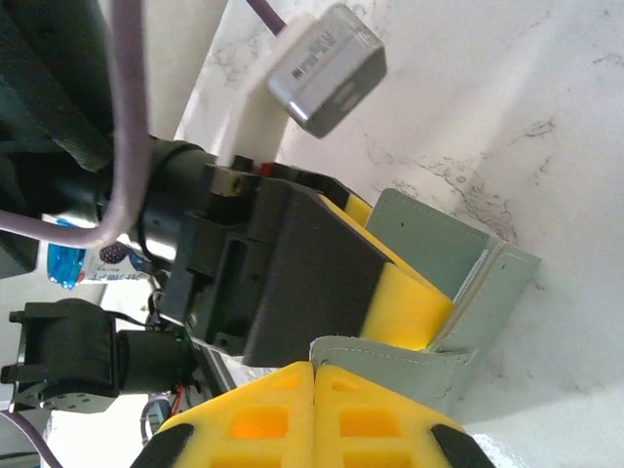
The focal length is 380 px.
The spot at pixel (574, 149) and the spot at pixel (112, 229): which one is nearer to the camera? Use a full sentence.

Out of the spot at pixel (574, 149) and the spot at pixel (112, 229), closest to the camera is the spot at pixel (112, 229).

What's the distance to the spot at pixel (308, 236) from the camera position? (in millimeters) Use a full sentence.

The spot at pixel (308, 236) is at a depth of 118 mm.

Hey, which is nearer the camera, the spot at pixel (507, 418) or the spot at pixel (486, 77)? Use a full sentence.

Between the spot at pixel (486, 77) and the spot at pixel (507, 418), the nearer to the camera turns out to be the spot at pixel (507, 418).

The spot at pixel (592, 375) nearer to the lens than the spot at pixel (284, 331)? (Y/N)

N.

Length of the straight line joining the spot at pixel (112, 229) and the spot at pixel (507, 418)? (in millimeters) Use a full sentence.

The straight-line distance between the spot at pixel (112, 229) and the spot at pixel (507, 418) is 188 mm.

